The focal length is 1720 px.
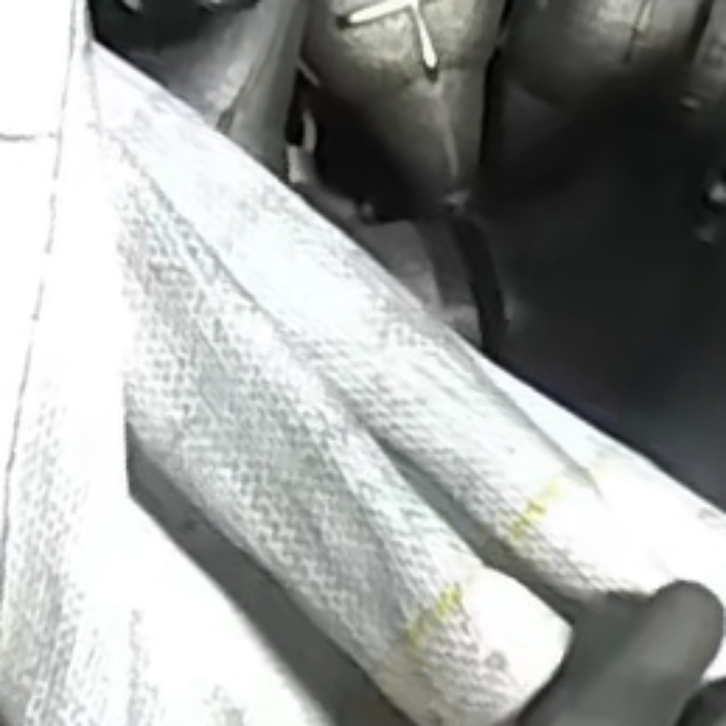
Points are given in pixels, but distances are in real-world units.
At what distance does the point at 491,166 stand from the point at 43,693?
355mm

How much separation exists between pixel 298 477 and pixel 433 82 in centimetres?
31.9

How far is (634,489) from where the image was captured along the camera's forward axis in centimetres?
36.9

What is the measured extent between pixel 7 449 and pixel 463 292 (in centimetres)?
29.5

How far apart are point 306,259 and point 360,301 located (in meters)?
0.014

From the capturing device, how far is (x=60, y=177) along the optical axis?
33.6 centimetres

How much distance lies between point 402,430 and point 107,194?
7.4 cm

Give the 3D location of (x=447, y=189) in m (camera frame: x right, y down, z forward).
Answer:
(0.031, -0.065, 0.645)

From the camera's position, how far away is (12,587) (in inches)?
13.27

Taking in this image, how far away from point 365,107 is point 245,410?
1.006ft

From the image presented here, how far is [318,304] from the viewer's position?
0.342 meters

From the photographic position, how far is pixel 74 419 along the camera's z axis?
0.334 meters

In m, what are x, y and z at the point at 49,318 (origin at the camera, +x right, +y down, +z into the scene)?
(-0.061, -0.009, 0.334)

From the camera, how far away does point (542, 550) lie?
0.329 metres

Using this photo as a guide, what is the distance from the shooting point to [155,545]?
1.136 ft

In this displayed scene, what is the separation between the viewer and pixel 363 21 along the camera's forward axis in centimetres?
60.6

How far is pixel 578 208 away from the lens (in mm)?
620

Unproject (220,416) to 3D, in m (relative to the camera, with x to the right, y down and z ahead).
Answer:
(-0.028, 0.010, 0.338)
